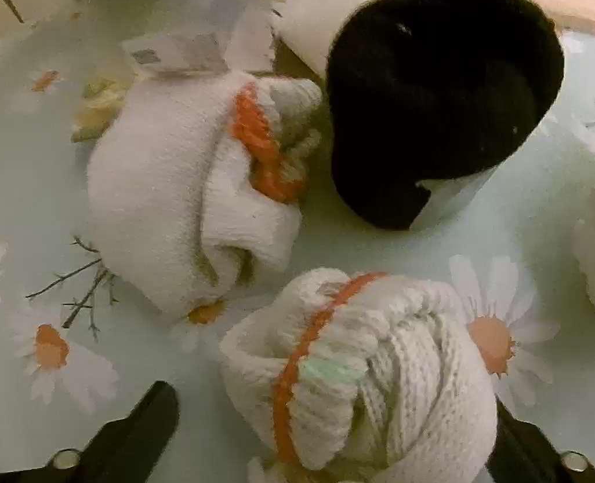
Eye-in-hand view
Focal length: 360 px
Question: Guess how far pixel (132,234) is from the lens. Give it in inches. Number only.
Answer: 3.9

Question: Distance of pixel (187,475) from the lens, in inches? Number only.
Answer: 3.9

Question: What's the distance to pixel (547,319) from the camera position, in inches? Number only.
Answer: 4.4

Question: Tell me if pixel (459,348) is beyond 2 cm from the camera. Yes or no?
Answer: yes

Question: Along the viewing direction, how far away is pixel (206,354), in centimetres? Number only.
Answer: 11.5

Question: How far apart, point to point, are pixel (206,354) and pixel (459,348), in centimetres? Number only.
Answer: 8.5

